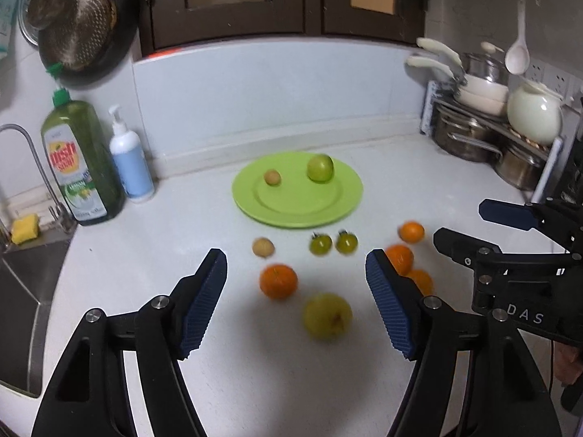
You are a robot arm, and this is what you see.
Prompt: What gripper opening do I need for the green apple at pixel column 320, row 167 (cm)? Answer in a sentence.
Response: Width-wise, the green apple at pixel column 320, row 167 comes in at 4.9 cm.

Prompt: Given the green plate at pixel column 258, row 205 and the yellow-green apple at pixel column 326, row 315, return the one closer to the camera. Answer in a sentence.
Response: Weighing the green plate at pixel column 258, row 205 against the yellow-green apple at pixel column 326, row 315 for camera distance, the nearer is the yellow-green apple.

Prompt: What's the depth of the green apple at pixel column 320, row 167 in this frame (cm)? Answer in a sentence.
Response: Measured from the camera, the green apple at pixel column 320, row 167 is 43.1 cm away.

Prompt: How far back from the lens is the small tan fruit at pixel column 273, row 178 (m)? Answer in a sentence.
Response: The z-distance from the camera to the small tan fruit at pixel column 273, row 178 is 0.436 m.

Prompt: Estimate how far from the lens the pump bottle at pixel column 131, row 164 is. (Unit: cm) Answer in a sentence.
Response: Looking through the camera, the pump bottle at pixel column 131, row 164 is about 36.5 cm away.

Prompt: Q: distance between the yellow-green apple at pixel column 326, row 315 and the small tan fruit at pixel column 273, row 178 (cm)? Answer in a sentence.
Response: The distance separating the yellow-green apple at pixel column 326, row 315 and the small tan fruit at pixel column 273, row 178 is roughly 27.6 cm.

